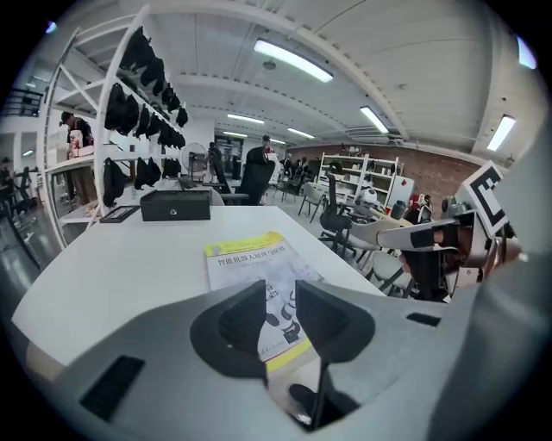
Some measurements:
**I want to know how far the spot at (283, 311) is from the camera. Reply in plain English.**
0.17 metres from the camera.

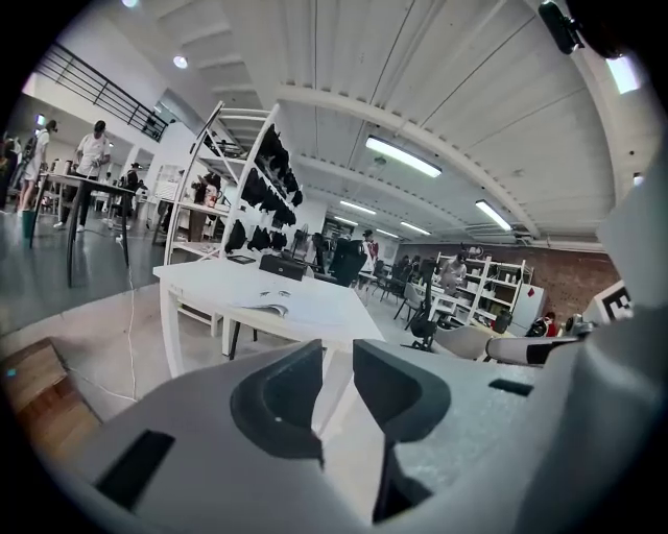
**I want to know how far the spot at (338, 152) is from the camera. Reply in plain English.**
2.81 metres from the camera.

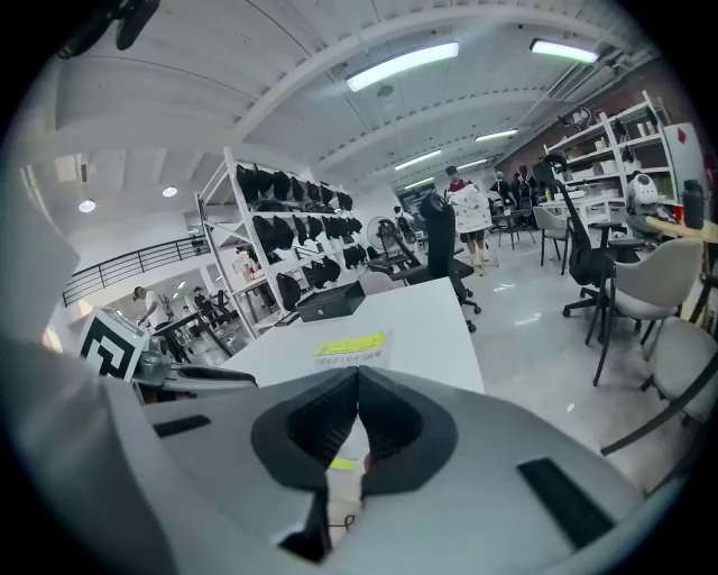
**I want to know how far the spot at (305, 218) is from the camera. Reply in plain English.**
1.43 metres from the camera.

